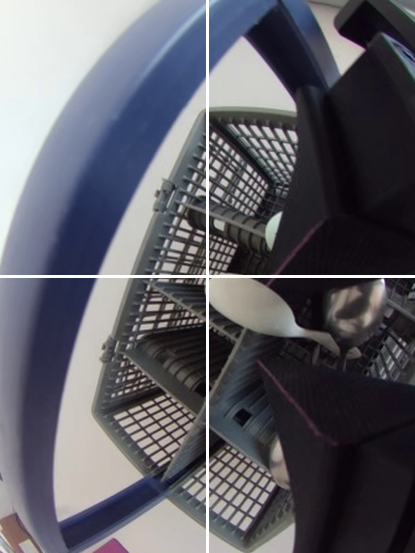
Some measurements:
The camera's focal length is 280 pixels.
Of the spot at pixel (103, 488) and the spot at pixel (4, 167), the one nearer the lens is the spot at pixel (103, 488).
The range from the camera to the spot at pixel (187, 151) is 16 cm.
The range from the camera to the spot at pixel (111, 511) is 10 cm.
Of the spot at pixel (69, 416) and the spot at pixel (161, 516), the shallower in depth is the spot at pixel (161, 516).
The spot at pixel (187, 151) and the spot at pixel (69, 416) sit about 45 cm from each other.
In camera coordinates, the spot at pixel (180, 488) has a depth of 15 cm.
